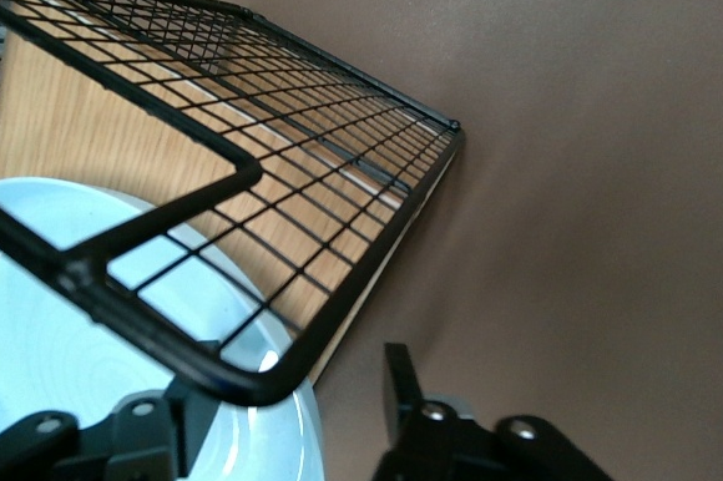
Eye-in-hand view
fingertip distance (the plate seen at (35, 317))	11cm
